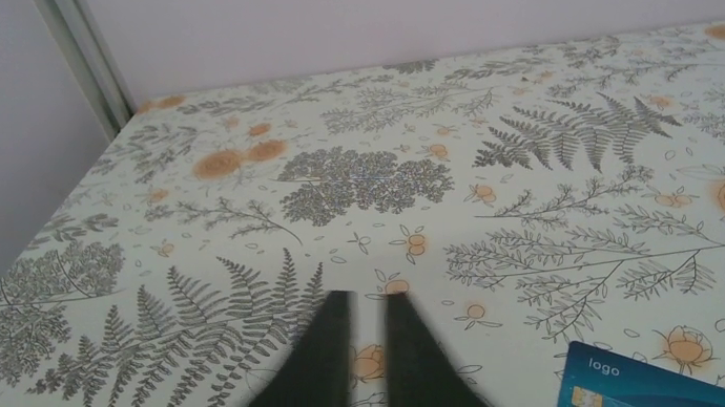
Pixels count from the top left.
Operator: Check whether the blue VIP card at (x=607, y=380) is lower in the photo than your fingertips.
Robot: Yes.
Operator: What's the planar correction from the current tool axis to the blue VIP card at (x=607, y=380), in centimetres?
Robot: Right by 10.2 cm and down by 9.5 cm.
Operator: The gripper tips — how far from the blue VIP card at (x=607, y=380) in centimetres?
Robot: 15.2 cm.
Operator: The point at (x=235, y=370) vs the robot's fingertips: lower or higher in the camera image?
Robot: Lower.
